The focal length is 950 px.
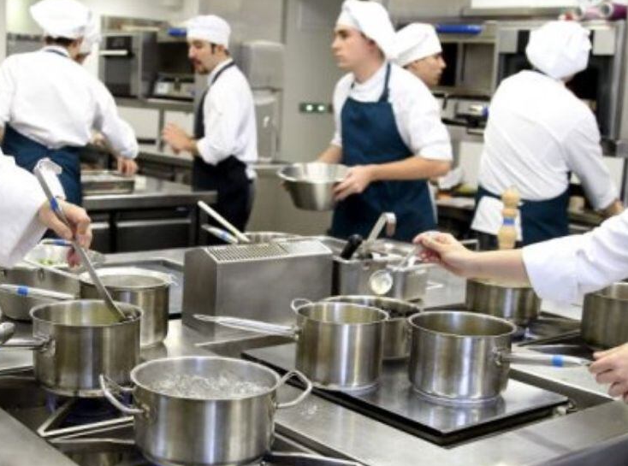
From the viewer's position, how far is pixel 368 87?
123 inches

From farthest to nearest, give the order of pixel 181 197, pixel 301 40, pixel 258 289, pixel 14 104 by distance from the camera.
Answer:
1. pixel 301 40
2. pixel 181 197
3. pixel 14 104
4. pixel 258 289

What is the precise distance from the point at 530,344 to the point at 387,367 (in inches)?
14.8

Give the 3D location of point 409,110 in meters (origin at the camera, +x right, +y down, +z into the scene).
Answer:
(0.30, -0.39, 3.04)

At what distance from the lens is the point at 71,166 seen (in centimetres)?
351

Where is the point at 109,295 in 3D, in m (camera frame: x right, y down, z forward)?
(-0.33, 0.10, 1.53)

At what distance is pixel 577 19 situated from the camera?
12.9ft

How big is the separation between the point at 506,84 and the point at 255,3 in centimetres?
291

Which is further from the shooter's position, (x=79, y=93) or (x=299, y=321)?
(x=79, y=93)

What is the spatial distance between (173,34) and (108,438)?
4.84 meters

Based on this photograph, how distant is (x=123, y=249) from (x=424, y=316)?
257 cm

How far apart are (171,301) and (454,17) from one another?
10.7 feet

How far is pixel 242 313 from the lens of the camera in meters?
1.77

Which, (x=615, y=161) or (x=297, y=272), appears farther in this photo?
(x=615, y=161)

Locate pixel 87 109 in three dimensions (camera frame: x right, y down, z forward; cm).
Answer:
(-85, -47, 357)

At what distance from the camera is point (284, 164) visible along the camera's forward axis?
5.64 m

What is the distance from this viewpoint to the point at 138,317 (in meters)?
1.43

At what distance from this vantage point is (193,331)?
5.78 ft

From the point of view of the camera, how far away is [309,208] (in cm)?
276

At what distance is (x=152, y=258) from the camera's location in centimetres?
236

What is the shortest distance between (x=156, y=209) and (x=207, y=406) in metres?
2.99

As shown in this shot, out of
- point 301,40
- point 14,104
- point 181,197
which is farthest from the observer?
point 301,40
